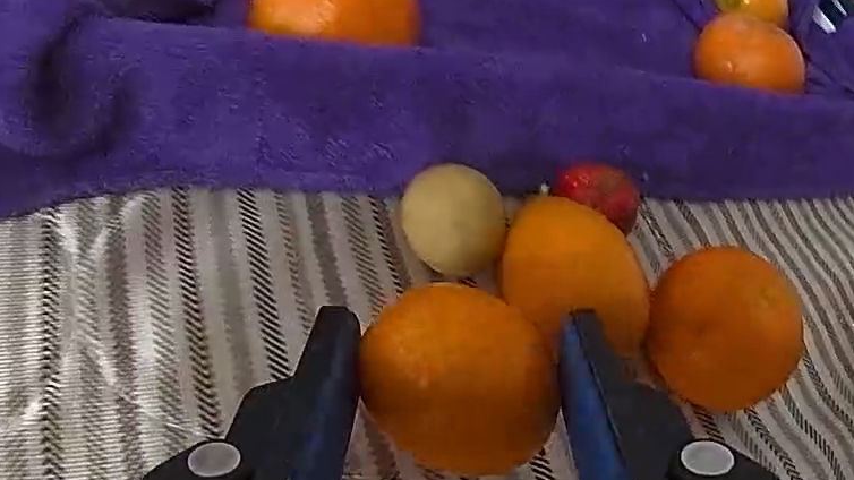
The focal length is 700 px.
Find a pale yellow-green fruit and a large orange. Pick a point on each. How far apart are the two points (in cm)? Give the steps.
Pale yellow-green fruit: at (453, 217), depth ≈ 14.9 cm
Large orange: at (457, 377), depth ≈ 10.5 cm
Offset in the image plane ≈ 2.1 cm
Depth offset = 14.9 - 10.5 = 4.4 cm
Distance = √(offset in the image plane² + depth offset²) = √(2.1² + 4.4²) = 4.9 cm
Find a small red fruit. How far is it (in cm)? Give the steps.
Pixel: (600, 189)
Opposite edges: (564, 171), (638, 210)
Size in the image = √((638 - 564)² + (210 - 171)²) = 84 px
True size ≈ 2.2 cm
Depth = focal length × true size / size in the image = 700 × 2.2 / 84 = 18.3 cm
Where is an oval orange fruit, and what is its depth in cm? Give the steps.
Pixel: (570, 270)
Opposite edges: (501, 255), (649, 285)
Size in the image = √((649 - 501)² + (285 - 255)²) = 151 px
True size ≈ 3.3 cm
Depth = focal length × true size / size in the image = 700 × 3.3 / 151 = 15.3 cm
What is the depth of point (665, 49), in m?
0.256
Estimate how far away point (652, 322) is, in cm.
15.2
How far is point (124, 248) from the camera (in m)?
0.138
